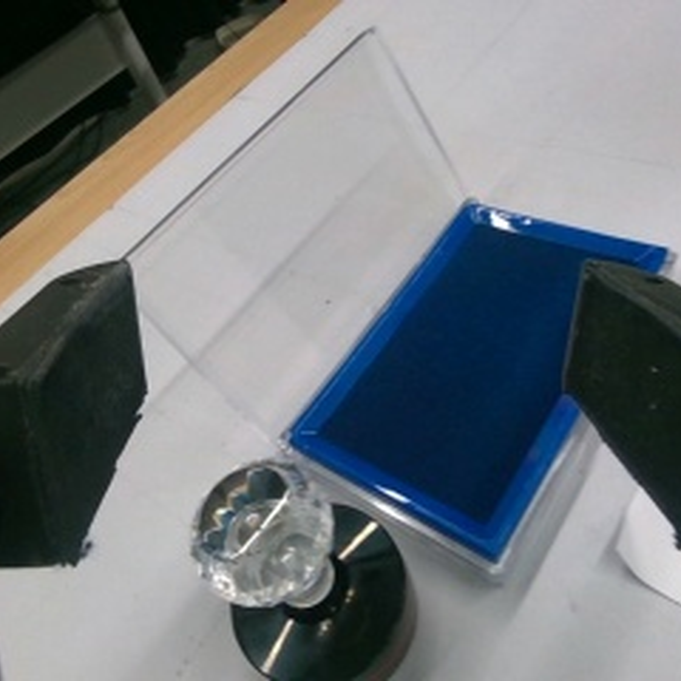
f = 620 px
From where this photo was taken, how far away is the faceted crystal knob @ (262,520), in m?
about 0.138 m
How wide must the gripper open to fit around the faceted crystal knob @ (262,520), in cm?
about 3.1 cm
